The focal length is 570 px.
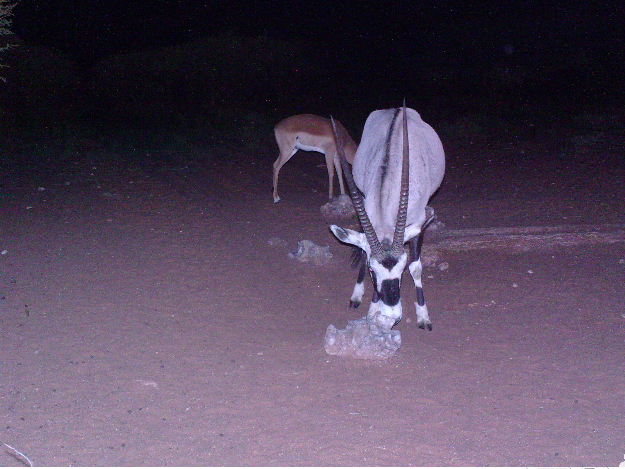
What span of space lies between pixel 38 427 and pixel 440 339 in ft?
10.2

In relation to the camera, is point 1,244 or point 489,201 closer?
point 1,244

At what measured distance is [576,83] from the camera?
19000 mm

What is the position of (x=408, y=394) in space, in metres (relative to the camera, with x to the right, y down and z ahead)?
(0.68, 1.13, 4.06)

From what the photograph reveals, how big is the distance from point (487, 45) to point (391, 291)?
2062 cm

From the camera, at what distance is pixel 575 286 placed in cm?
568

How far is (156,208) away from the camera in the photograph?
815 cm

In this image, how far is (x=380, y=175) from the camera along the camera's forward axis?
532 centimetres

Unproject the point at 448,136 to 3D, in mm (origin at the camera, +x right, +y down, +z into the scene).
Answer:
(3092, -2233, 13087)

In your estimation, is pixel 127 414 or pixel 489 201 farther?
pixel 489 201

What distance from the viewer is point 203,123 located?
1468 centimetres

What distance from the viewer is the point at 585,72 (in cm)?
2040

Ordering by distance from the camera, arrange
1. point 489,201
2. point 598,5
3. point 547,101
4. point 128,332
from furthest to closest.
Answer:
point 598,5 > point 547,101 > point 489,201 > point 128,332

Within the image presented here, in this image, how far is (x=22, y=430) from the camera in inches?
139

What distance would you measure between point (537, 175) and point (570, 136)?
3063 mm

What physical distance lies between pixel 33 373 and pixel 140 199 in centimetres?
462

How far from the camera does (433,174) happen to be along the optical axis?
19.6 ft

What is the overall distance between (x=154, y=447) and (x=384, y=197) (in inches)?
111

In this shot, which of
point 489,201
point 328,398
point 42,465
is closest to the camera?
point 42,465

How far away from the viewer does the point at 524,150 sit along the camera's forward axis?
37.1ft

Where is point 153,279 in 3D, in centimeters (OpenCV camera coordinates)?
(-162, 46, 582)

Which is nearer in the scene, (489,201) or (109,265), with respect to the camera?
(109,265)

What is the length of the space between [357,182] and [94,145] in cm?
708
